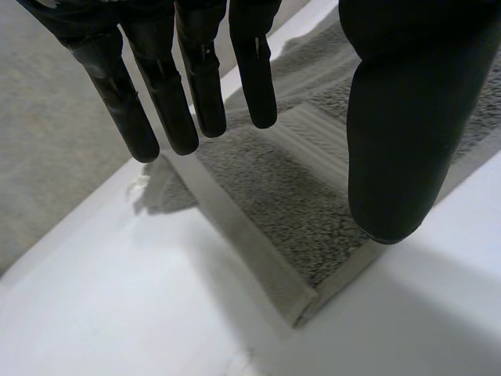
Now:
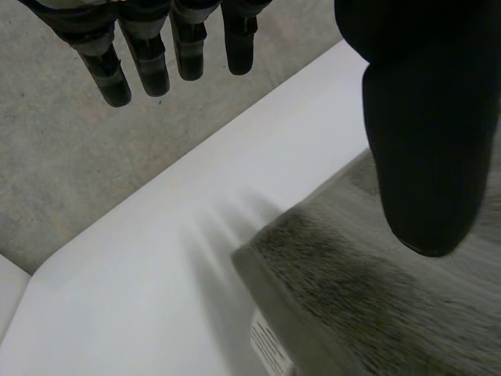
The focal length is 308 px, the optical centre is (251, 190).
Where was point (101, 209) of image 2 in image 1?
[58, 214]
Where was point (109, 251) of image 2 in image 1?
[61, 243]
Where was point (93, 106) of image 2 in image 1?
[39, 122]
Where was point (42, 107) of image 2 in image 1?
out of view
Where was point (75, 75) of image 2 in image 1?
[18, 95]
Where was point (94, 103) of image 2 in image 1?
[40, 119]
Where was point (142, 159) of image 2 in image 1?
[91, 165]
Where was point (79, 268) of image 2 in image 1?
[36, 262]
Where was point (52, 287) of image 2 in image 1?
[13, 282]
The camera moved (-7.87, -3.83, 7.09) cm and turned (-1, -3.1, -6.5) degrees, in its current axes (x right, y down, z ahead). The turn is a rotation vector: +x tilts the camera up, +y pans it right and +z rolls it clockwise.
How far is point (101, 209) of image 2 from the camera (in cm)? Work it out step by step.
Same point in image 1: (58, 214)
Lens distortion: small
Without the rotation = (58, 214) rotated by (1, 3.1, 6.5) degrees = (79, 188)
Shift in x = 79 - 101 = -22 px
Pixels from centre = 79 - 251 = -172 px
Depth = (focal length * move right - pixels from centre * move ahead) / shift = (308 * (-7.87) - (-172) * 7.09) / (-22) = (-2423.96 - (-1219.48)) / (-22) = -1204.48 / (-22) = 54.7 cm
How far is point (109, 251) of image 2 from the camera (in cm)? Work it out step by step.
Same point in image 1: (61, 243)
Lens distortion: small
Without the rotation = (61, 243) rotated by (1, 3.1, 6.5) degrees = (79, 216)
Shift in y = 216 - 251 = -35 px
Pixels from centre = 216 - 190 = 26 px
Depth = (focal length * move down - pixels from centre * move ahead) / shift = (308 * (-3.83) - 26 * 7.09) / (-35) = (-1179.64 - 184.34) / (-35) = -1363.98 / (-35) = 39.0 cm
